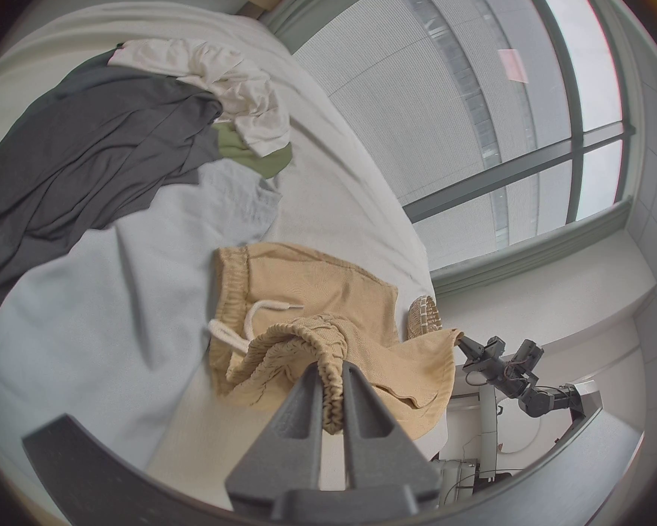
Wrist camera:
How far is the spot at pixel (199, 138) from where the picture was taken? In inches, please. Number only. 6.9
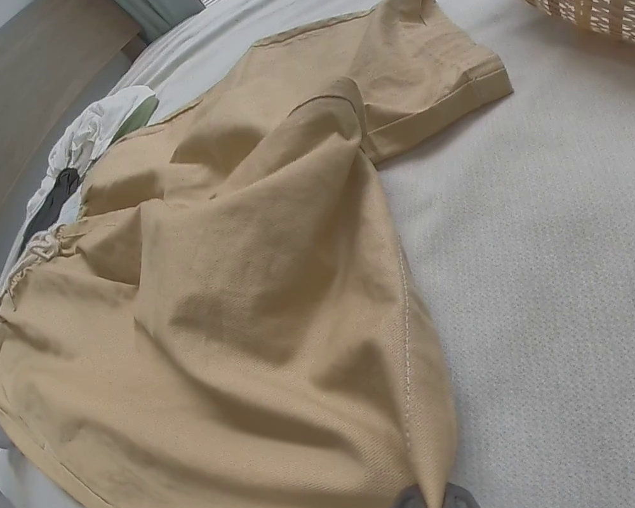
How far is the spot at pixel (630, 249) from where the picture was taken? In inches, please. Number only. 3.4
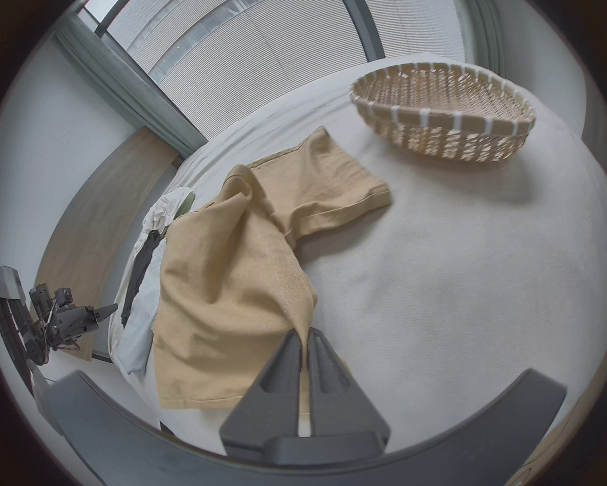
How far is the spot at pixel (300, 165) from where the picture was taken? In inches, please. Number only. 10.2
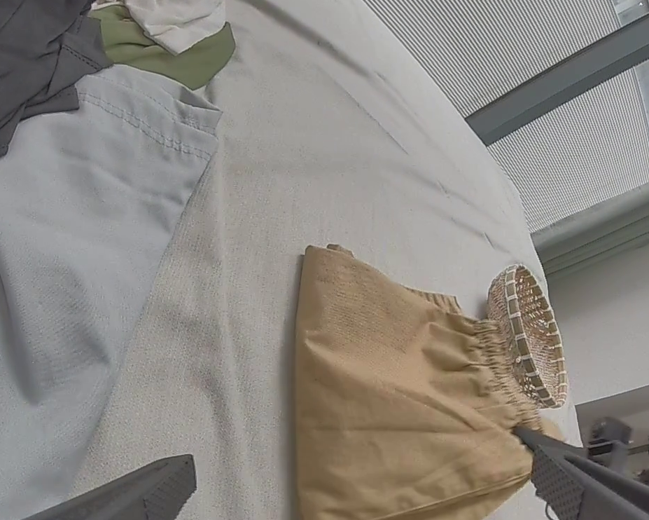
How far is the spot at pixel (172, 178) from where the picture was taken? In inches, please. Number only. 10.4
